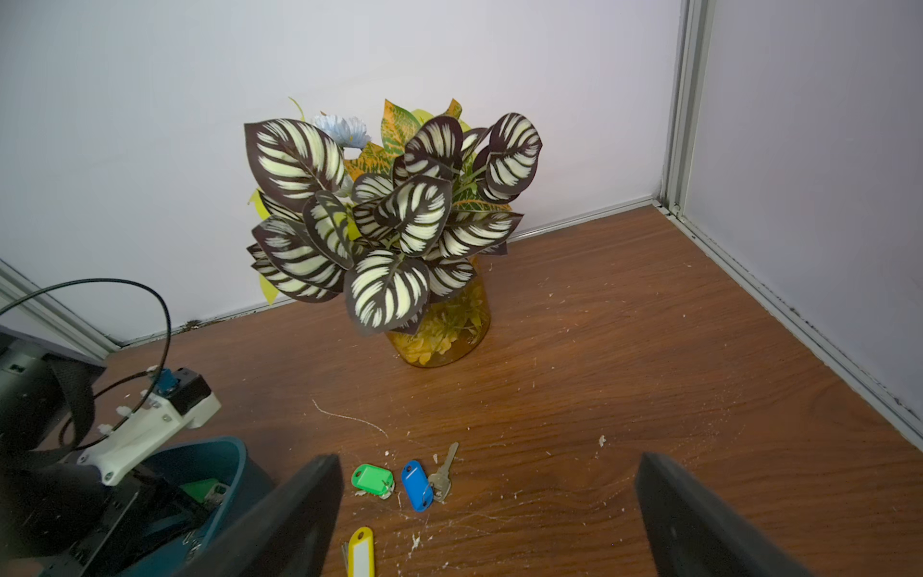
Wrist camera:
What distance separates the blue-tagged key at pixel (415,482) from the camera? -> around 32.0cm
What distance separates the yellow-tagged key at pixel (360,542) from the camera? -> around 29.5cm
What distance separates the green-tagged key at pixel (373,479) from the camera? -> around 33.3cm
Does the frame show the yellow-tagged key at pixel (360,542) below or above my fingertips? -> below
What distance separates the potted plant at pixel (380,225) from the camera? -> around 22.9cm
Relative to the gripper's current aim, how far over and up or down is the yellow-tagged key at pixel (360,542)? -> 10.9cm left, then 23.6cm down
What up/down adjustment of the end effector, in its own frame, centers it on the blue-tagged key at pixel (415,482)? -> 21.3cm down
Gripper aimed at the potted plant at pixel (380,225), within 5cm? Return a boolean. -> false
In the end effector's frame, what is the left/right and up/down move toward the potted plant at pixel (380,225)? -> 7.1cm left, then 2.4cm up
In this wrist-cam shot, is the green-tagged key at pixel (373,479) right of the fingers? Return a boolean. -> false
